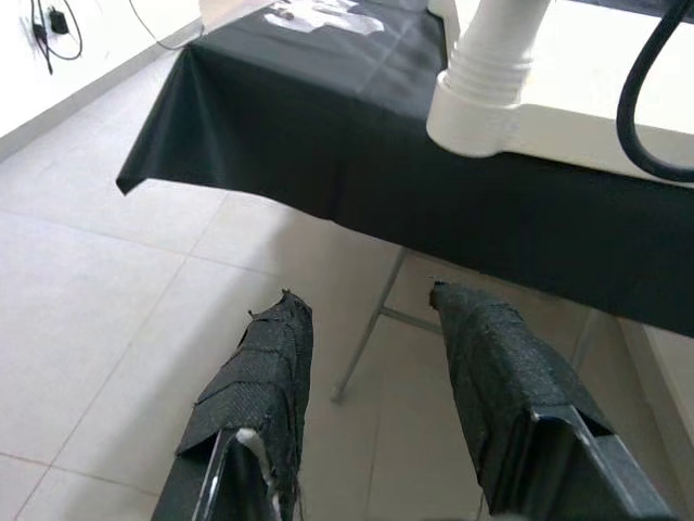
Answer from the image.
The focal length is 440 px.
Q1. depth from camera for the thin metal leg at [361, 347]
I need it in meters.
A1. Roughly 0.91 meters.

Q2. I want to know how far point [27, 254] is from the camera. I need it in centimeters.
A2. I'd say 96 centimeters.

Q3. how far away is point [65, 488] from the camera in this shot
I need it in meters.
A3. The depth is 0.69 meters.

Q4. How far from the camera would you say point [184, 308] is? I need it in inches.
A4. Maybe 37 inches.

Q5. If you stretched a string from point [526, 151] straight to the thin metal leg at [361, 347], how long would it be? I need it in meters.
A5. Around 0.67 meters.

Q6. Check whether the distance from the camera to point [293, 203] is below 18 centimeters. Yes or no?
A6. No.

